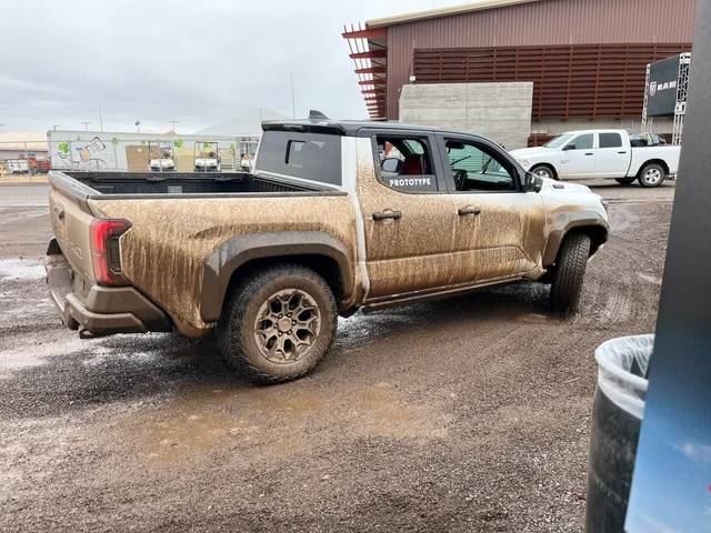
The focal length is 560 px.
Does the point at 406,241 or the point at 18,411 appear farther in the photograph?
the point at 406,241

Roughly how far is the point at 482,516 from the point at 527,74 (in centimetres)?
2761

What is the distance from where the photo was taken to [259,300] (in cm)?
374

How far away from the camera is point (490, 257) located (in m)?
4.97

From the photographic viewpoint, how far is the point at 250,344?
12.3 ft

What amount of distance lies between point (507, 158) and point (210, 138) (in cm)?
2782

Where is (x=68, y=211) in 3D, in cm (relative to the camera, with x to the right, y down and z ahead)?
(-188, -36, 366)

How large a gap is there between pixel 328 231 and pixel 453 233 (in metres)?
1.23

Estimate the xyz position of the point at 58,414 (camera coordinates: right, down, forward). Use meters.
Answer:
(-1.90, 0.95, 3.56)

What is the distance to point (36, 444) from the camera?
3201mm

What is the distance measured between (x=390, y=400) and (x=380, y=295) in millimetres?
914

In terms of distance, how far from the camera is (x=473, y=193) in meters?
4.80

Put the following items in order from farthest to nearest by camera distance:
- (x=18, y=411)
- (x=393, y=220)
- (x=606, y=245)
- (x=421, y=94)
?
(x=421, y=94)
(x=606, y=245)
(x=393, y=220)
(x=18, y=411)

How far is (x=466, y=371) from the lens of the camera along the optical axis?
13.9 ft

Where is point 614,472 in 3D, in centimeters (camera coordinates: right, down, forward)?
(66, 53, 143)

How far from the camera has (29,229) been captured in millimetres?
11016

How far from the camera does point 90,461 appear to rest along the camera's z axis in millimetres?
3033

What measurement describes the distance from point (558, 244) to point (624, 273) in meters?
2.56

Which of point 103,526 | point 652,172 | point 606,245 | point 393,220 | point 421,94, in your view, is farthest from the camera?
point 421,94

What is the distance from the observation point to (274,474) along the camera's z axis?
2.90 metres

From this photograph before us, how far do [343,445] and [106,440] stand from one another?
139 centimetres

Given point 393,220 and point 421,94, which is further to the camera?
point 421,94

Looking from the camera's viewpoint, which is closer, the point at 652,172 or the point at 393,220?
the point at 393,220
